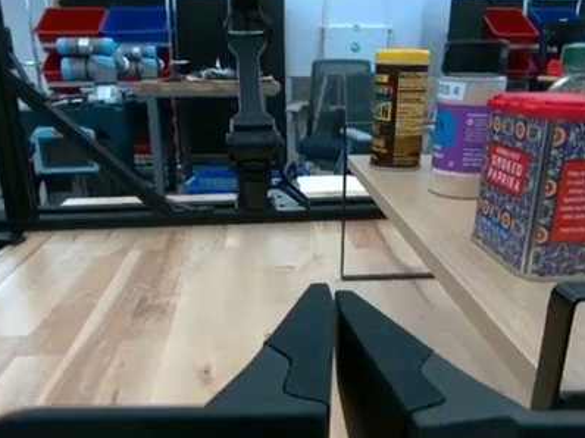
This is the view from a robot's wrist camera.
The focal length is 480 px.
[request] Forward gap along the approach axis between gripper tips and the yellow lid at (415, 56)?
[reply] about 13.7 in
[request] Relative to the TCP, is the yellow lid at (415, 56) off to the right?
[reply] yes
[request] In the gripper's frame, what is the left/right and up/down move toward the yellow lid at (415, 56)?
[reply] right 3.9 in, up 2.0 in
